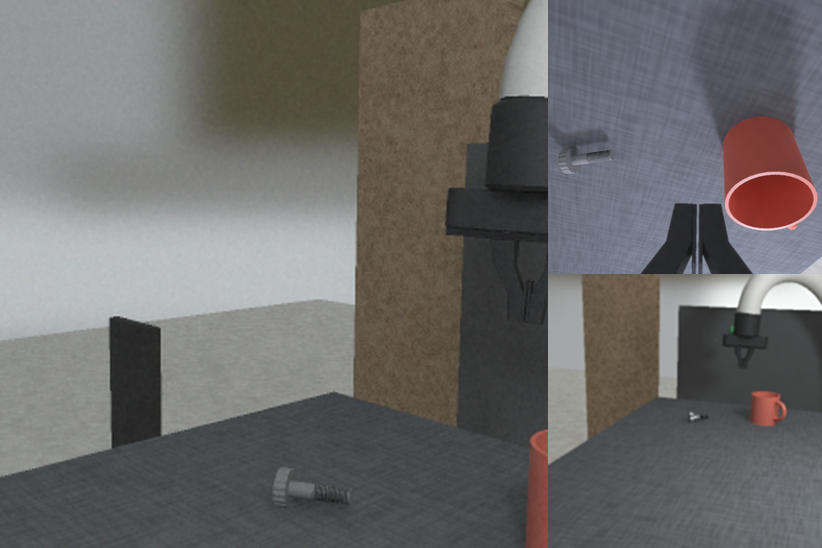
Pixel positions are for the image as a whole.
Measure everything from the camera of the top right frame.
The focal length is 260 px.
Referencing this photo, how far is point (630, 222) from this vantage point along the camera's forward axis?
0.38 metres

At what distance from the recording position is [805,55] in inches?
8.33

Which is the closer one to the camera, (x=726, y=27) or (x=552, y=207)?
(x=726, y=27)

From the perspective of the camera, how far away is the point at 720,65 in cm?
22.5

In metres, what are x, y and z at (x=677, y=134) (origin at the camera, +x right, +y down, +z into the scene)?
(-0.008, -0.003, 0.275)

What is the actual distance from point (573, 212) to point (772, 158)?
30.3cm

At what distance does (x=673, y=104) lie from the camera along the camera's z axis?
0.833ft

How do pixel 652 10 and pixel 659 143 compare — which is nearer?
pixel 652 10

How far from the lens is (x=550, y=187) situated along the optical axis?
0.35m

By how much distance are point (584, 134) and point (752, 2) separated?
8.36 inches

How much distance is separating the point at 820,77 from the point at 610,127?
8.36 inches

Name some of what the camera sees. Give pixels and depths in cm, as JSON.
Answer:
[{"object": "mug", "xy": [769, 193], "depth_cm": 26.4}, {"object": "bolt", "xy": [574, 159], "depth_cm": 28.6}]

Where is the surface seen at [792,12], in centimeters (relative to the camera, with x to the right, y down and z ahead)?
(8.3, -9.7, 19.3)

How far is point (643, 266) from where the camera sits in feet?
1.50

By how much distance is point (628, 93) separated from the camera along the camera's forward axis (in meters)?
0.25

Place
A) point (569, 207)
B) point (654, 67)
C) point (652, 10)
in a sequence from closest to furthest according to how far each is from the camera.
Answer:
point (652, 10)
point (654, 67)
point (569, 207)

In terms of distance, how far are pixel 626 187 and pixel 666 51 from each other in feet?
0.61

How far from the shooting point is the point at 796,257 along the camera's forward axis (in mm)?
401
